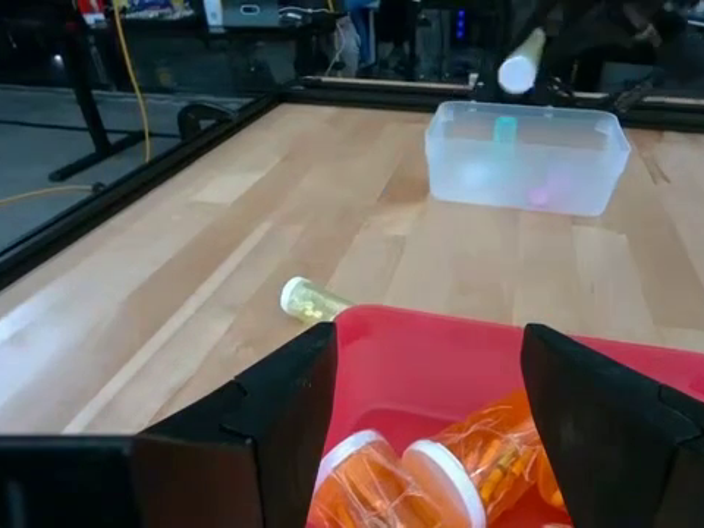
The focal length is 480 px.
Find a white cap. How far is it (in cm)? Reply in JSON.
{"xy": [433, 467], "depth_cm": 18.7}
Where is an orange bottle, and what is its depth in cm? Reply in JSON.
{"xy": [368, 496], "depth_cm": 18.1}
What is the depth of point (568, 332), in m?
0.319
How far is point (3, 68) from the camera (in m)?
3.478
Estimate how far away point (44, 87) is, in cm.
362.2
